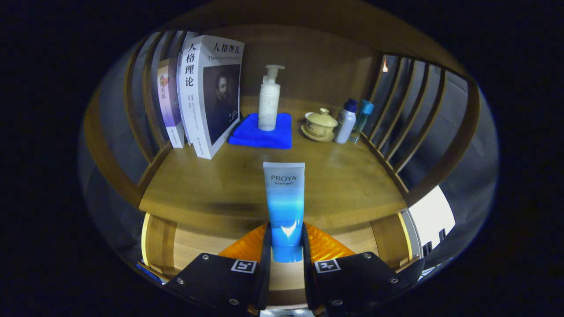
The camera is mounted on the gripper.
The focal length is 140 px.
Query: How far into the scene is the spot at pixel (225, 256), counting from the camera?
Result: 7.3 cm.
Query: Tell me by how much the pump bottle at (269, 98) is farther from the camera than the spot at pixel (171, 179). If something is missing from the image, reply 'unknown'.
Result: 6.6 cm.
Query: Check: the spot at pixel (314, 229) nearer than 8 cm to camera?
Result: No.
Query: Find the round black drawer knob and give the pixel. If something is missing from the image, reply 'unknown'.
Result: unknown
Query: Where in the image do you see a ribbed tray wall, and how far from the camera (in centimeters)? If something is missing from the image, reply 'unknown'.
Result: unknown
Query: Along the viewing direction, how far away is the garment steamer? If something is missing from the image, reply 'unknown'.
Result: unknown
